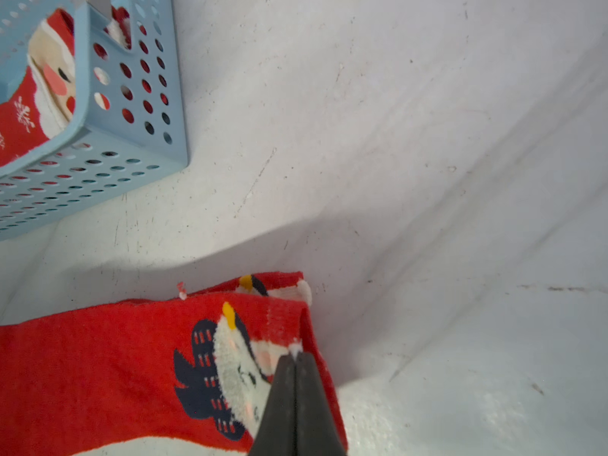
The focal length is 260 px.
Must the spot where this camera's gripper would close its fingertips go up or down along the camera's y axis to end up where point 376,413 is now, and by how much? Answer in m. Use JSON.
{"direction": "down", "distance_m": 0.045}

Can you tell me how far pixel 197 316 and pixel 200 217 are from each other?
7.8cm

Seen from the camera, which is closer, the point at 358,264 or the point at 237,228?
the point at 358,264

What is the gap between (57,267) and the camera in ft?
0.795

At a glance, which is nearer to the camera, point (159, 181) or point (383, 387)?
point (383, 387)

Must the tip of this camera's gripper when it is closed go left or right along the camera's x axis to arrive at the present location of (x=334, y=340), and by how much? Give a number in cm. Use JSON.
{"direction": "right", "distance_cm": 2.1}

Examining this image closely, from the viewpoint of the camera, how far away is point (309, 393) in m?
0.075

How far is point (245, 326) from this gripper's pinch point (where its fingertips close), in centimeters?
3.3

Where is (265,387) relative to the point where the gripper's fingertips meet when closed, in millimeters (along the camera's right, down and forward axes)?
(-13, 14, 14)

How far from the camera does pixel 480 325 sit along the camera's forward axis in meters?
0.132

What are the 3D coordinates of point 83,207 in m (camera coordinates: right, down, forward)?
(-0.207, -0.018, 0.229)

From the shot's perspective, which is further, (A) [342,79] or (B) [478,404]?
(A) [342,79]

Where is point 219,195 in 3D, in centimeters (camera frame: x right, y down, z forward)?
(-6.4, -2.3, 18.9)

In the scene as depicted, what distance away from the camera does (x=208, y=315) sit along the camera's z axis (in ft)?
0.441

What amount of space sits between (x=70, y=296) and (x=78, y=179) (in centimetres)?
12.3

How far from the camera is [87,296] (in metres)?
0.224

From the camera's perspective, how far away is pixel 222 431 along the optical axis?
0.462ft

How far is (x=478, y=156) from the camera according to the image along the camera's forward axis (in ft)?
0.457

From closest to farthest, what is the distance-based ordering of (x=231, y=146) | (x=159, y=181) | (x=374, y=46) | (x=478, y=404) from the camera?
(x=478, y=404) < (x=374, y=46) < (x=231, y=146) < (x=159, y=181)

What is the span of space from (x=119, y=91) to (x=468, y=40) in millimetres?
204

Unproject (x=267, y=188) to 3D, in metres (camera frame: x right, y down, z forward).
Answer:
(-0.026, -0.026, 0.177)

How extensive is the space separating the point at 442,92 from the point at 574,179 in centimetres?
7.4

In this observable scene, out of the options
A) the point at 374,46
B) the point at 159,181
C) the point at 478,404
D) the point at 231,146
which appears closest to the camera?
the point at 478,404

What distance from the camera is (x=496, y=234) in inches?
5.25

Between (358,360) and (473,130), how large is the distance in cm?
13.3

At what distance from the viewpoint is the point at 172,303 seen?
14.9 centimetres

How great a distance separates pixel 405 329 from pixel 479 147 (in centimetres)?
9.9
